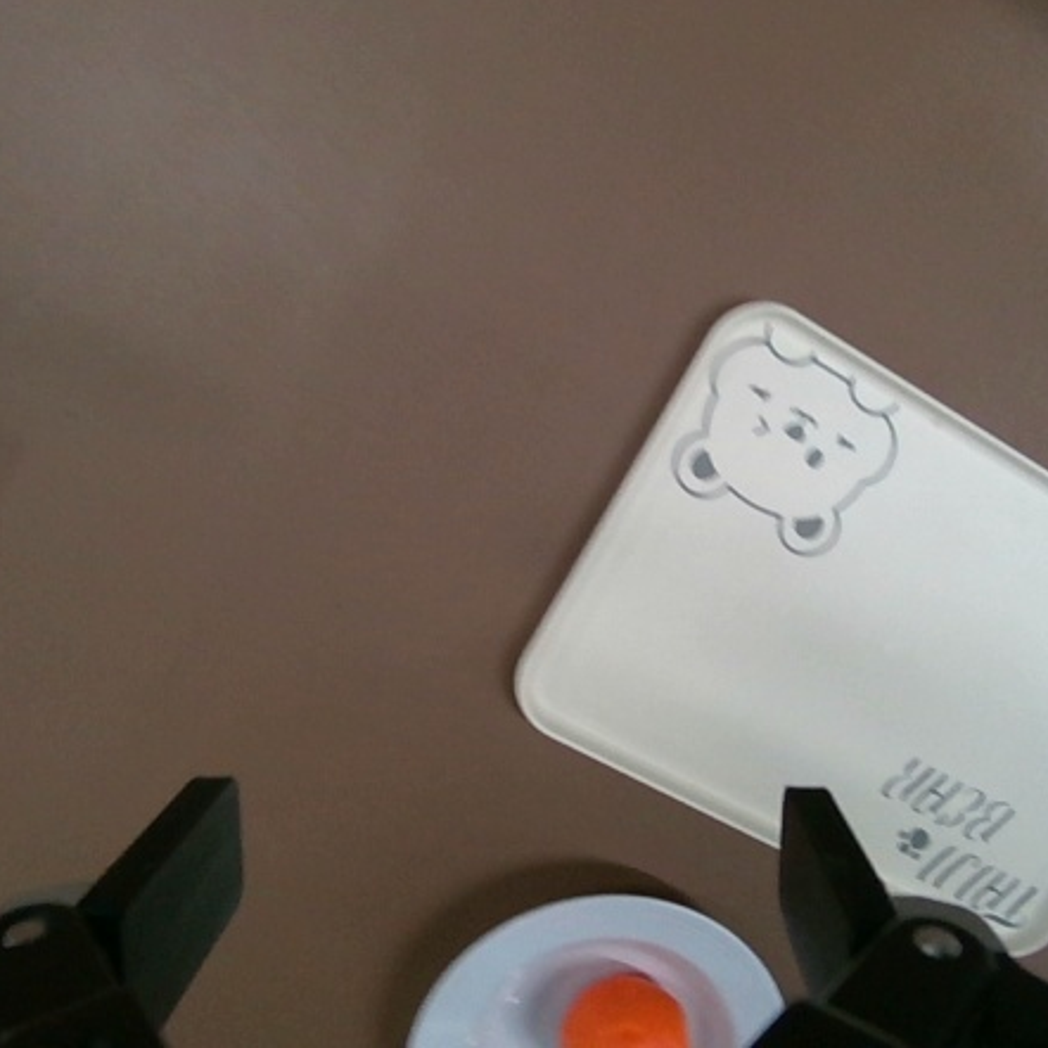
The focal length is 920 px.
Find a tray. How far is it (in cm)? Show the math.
Position in the image: (833, 591)
Edge pixels: (766, 840), (1004, 443)
Span in the image = √((1004 - 766)² + (840 - 443)²) = 463 px
Actual span ≈ 26.7 cm
Distance = focal length · actual span / span in the image = 920 · 26.7 / 463 = 53.1 cm
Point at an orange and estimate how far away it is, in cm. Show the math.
Position in the image: (627, 1011)
Edge pixels: (570, 1011), (681, 1011)
Span in the image = 681 - 570 = 111 px
Actual span ≈ 6.3 cm
Distance = focal length · actual span / span in the image = 920 · 6.3 / 111 = 52.2 cm
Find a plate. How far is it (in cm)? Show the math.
Position in the image: (506, 994)
Edge pixels: (444, 972), (769, 972)
Span in the image = 769 - 444 = 325 px
Actual span ≈ 18.7 cm
Distance = focal length · actual span / span in the image = 920 · 18.7 / 325 = 52.9 cm
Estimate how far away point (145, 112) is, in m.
0.450
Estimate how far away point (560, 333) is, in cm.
48.7
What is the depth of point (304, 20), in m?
0.451
